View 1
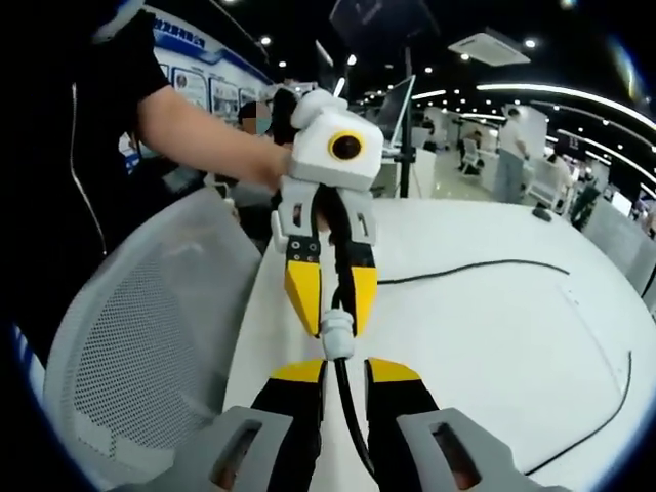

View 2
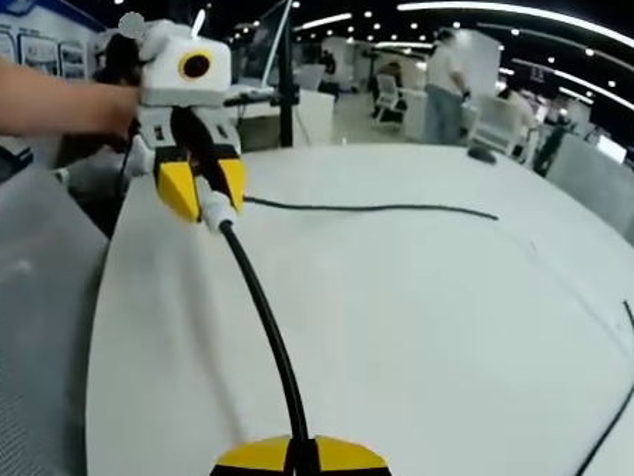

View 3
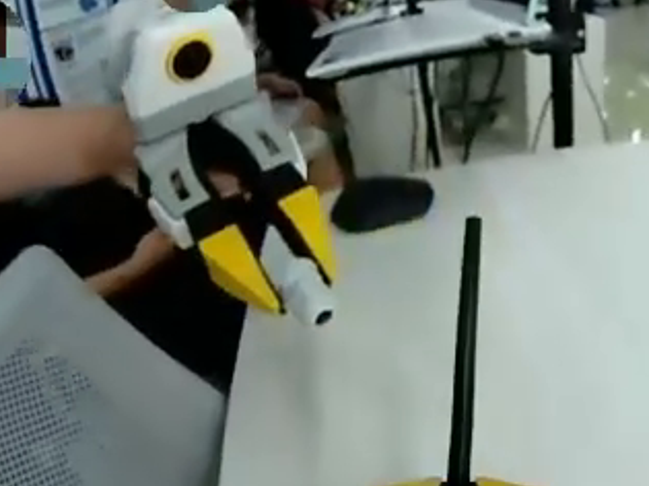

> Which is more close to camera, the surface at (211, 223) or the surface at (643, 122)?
the surface at (211, 223)
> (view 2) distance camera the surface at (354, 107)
518.7 centimetres
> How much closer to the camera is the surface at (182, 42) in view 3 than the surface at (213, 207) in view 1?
10.8 centimetres
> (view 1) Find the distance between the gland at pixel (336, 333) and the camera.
12.1 centimetres
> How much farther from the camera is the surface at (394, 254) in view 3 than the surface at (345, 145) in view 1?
21.5 centimetres
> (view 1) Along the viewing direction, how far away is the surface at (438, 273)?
33.4 centimetres
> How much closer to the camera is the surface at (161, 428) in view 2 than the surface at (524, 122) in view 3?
170.5 centimetres
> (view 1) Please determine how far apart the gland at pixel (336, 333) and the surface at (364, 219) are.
10.2 centimetres
